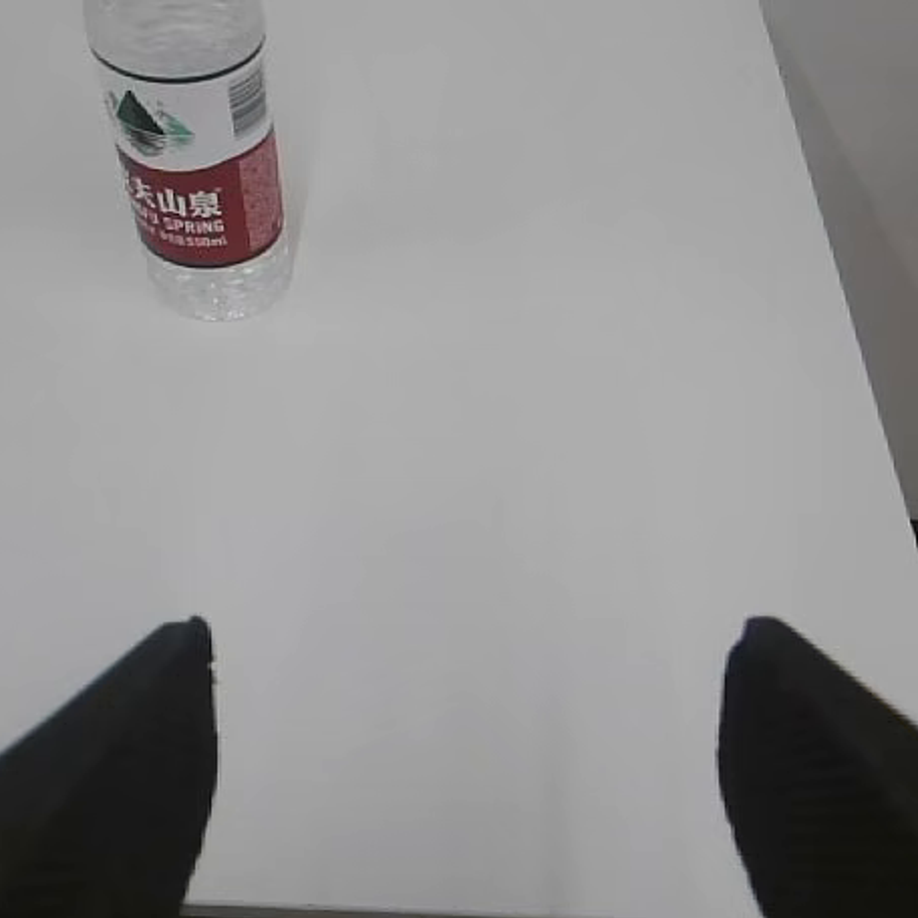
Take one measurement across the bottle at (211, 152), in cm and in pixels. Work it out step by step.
Physical size ≈ 6.1 cm
Edges: (121, 164), (277, 145)
Size in the image = √((277 − 121)² + (164 − 145)²) = 157 px
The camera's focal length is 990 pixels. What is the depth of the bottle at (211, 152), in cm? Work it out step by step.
Depth = focal length × physical size ÷ size in the image = 990 × 6.1 ÷ 157 = 38.5 cm
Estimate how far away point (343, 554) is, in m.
0.380
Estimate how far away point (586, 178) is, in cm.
53.0
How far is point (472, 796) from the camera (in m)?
0.328
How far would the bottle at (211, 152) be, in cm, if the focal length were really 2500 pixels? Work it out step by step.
Depth = focal length × physical size ÷ size in the image = 2500 × 6.1 ÷ 157 = 97.1 cm
